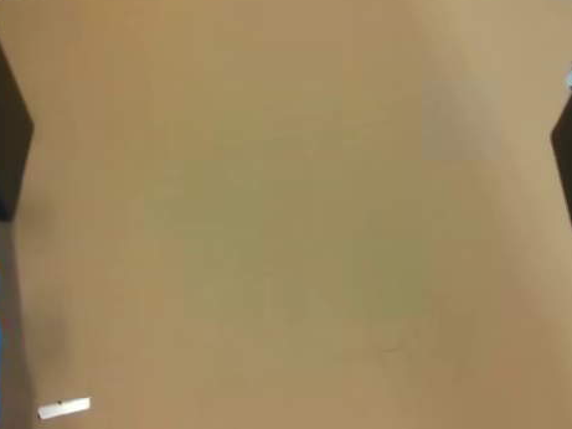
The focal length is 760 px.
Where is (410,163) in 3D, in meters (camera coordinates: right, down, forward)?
(0.083, -0.034, 0.515)

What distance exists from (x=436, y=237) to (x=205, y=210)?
0.15 metres

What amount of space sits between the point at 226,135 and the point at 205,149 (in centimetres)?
1.8

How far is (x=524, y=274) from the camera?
0.48 m

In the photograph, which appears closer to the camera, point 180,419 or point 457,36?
point 180,419

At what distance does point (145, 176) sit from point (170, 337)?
111 millimetres

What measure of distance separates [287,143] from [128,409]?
0.20 meters

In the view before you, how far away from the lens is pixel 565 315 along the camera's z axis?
0.47m

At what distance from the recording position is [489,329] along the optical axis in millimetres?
461

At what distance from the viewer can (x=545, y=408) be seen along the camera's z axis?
440 millimetres

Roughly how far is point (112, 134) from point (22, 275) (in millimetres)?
112

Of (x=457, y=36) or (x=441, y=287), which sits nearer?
(x=441, y=287)

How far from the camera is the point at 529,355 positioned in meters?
0.46

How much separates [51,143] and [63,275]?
0.316 ft

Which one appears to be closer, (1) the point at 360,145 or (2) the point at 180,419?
(2) the point at 180,419

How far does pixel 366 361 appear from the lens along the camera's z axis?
44.4cm

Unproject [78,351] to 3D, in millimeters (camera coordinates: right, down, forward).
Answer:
(-117, 78, 432)

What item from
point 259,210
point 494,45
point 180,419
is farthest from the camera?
point 494,45

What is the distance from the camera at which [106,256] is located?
1.514 ft

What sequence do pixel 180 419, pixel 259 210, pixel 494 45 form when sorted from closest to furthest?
pixel 180 419
pixel 259 210
pixel 494 45

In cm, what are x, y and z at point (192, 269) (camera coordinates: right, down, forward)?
(-5.6, 3.4, 46.3)

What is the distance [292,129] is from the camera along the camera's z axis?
52.0 centimetres

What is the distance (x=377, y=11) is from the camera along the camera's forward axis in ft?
1.91
